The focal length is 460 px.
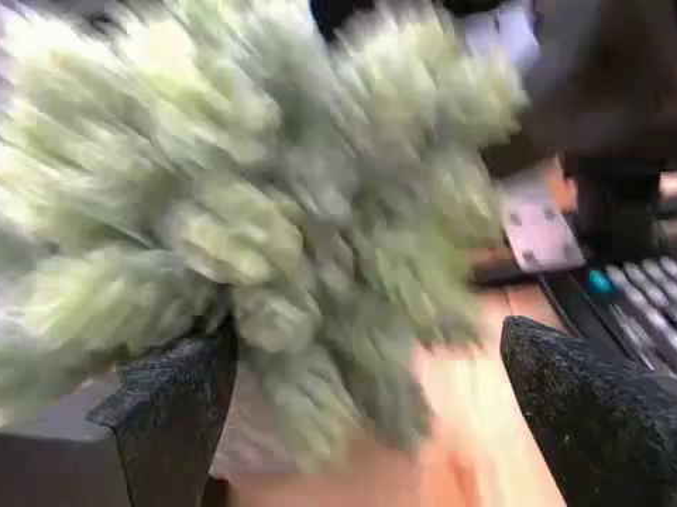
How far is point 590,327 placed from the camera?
1.126ft

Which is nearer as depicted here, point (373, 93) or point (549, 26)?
point (373, 93)

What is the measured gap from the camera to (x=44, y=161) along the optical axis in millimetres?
91

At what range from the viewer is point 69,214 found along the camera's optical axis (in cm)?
9.1

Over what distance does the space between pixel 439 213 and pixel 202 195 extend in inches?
2.05

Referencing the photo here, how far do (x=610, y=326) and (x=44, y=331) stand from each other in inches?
14.30

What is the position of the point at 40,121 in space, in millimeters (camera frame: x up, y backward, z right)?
(26, -90, -59)

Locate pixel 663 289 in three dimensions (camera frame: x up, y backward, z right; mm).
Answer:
(-28, -352, 251)

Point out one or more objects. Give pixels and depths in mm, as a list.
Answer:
- plant (244, 241): 91 mm
- calculator (669, 317): 333 mm

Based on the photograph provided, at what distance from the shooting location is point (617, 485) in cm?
7.1

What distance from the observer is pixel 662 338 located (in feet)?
1.05

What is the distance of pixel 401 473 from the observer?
0.29 metres

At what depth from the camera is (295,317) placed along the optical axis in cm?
9.8

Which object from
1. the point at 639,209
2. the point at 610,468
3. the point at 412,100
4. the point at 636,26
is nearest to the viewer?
the point at 610,468

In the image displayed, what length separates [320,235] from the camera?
0.322 feet

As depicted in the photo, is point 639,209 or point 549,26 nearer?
point 549,26

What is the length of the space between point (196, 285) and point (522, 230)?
1.272ft

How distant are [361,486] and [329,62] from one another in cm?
27.8
